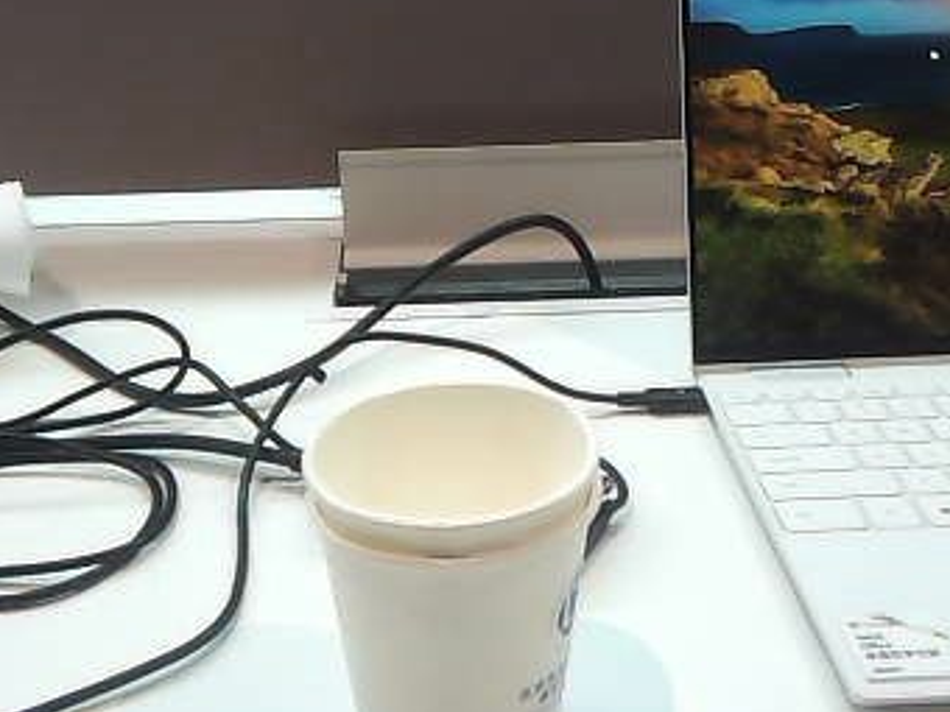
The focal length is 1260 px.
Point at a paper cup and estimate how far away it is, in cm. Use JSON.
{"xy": [454, 492], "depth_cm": 34.6}
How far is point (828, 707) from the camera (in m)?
0.362
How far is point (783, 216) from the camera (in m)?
0.546
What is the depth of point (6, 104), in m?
0.719
